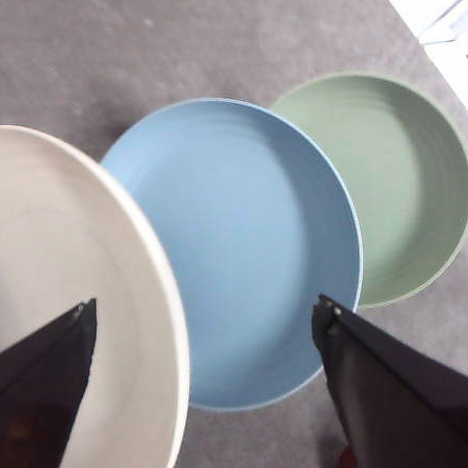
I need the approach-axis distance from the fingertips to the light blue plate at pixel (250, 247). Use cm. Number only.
19.1

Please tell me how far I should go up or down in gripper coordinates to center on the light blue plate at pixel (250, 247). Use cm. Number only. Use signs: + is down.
6.3

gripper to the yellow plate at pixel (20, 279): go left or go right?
left

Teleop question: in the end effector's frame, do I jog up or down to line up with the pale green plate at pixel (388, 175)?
down

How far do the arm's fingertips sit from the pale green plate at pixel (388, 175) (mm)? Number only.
332

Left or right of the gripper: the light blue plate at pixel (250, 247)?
right

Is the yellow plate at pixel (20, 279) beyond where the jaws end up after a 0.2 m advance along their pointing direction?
No

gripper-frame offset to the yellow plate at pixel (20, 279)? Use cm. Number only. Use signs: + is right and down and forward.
[-10.4, 5.4, 13.1]

